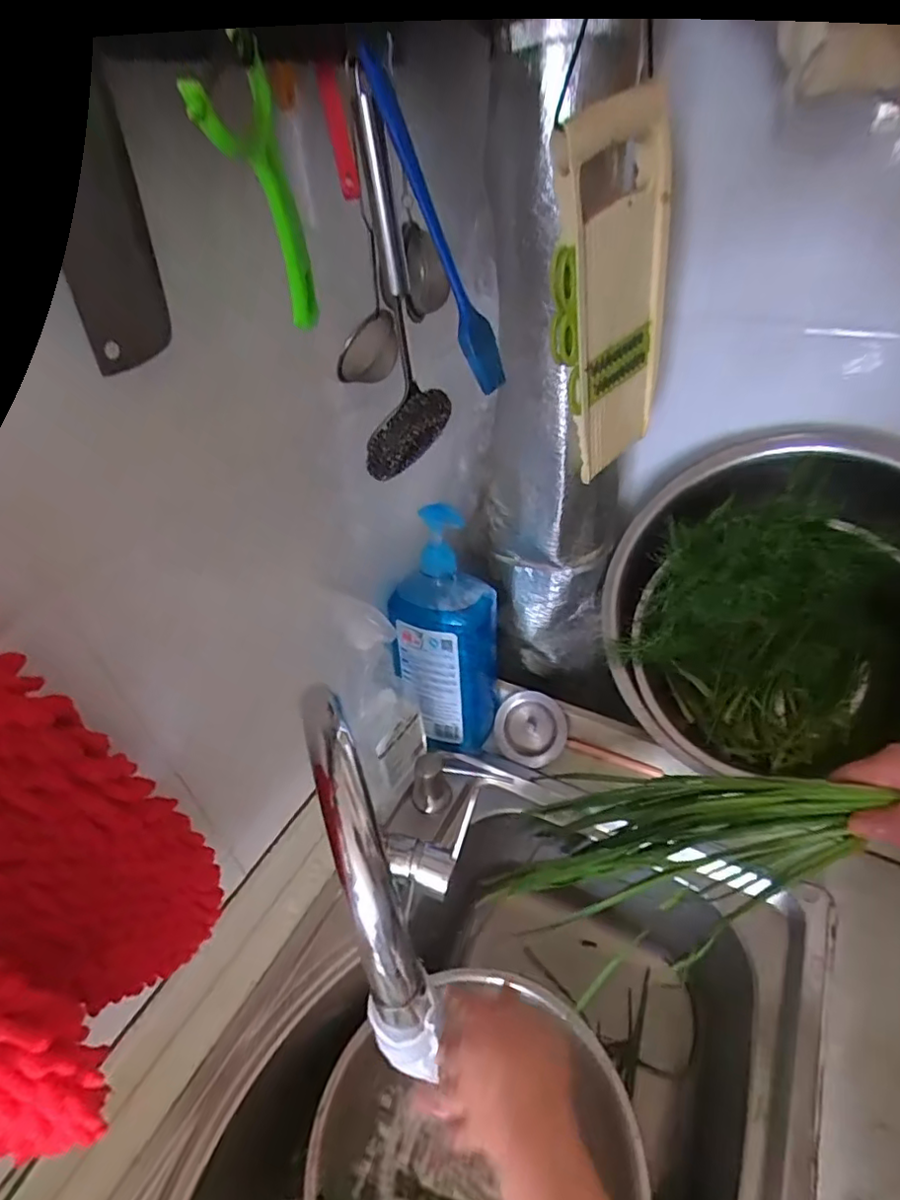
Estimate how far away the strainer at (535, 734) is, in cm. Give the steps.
Edges: (531, 691), (531, 769)
True size across the view ≈ 9.1 cm
Size in pixels = 769 - 691 = 78 px
Focal length ≈ 580 px
Depth = focal length × true size / size in pixels = 580 × 9.1 / 78 = 67.7 cm
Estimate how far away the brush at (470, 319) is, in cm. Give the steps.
Edges: (370, 48), (492, 393)
True size across the view ≈ 23.8 cm
Size in pixels = √((492 - 370)² + (393 - 48)²) = 366 px
Depth = focal length × true size / size in pixels = 580 × 23.8 / 366 = 37.7 cm
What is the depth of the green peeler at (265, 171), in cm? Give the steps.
Edges: (178, 78), (309, 329)
True size across the view ≈ 15.0 cm
Size in pixels = √((309 - 178)² + (329 - 78)²) = 283 px
Depth = focal length × true size / size in pixels = 580 × 15.0 / 283 = 30.7 cm
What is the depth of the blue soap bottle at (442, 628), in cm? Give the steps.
Edges: (441, 502), (444, 749)
True size across the view ≈ 26.4 cm
Size in pixels = √((444 - 441)² + (749 - 502)²) = 247 px
Depth = focal length × true size / size in pixels = 580 × 26.4 / 247 = 62.0 cm
